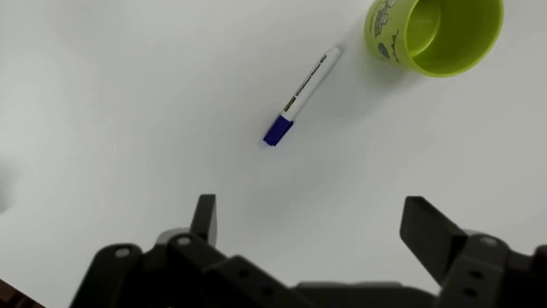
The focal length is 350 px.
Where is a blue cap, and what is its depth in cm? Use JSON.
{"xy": [281, 126], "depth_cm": 41.1}
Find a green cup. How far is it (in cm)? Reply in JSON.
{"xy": [430, 31], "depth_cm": 37.7}
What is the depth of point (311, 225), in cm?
48.6
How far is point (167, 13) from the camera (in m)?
0.37
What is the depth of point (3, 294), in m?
1.59
